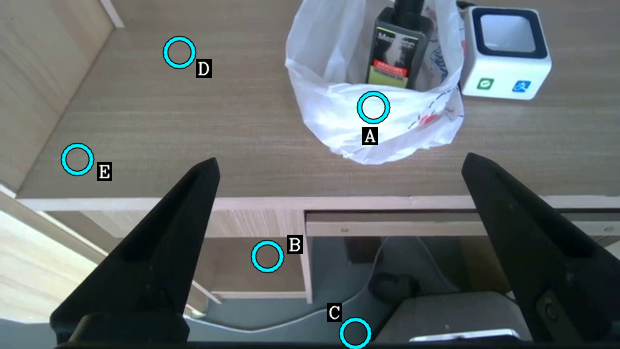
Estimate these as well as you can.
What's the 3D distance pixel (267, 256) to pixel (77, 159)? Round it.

Going straight from pixel (267, 256) to pixel (77, 159) covers 0.59 meters.

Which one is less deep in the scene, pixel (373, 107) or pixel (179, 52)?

Of pixel (373, 107) and pixel (179, 52), nearest the camera position is pixel (373, 107).

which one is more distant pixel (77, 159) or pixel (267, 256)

Of pixel (77, 159) and pixel (267, 256), the one sitting further away is pixel (267, 256).

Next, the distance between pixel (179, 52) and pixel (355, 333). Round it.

The estimated distance from pixel (355, 333) to pixel (179, 52) is 0.79 meters.

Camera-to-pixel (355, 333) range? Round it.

Pixel (355, 333) appears at a camera distance of 0.88 meters.

